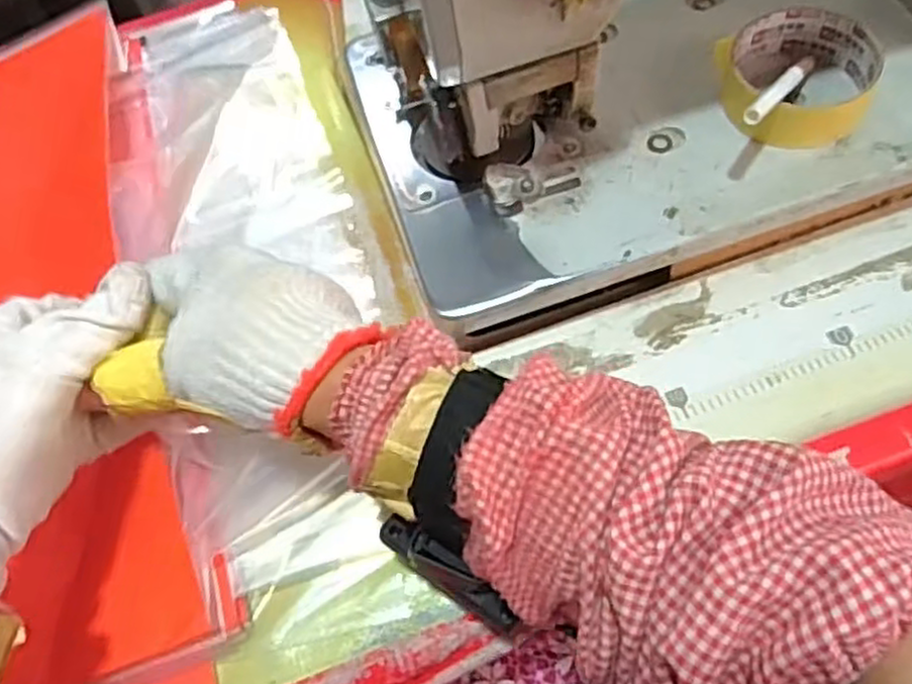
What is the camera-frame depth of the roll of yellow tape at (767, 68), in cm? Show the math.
Opposite edges: (716, 64), (884, 64)
Physical size across the line of sight: about 9.6 cm
Size in pixels = 884 - 716 = 168 px
Focal length: about 740 px
Distance = focal length * physical size / size in pixels = 740 * 9.6 / 168 = 42.3 cm
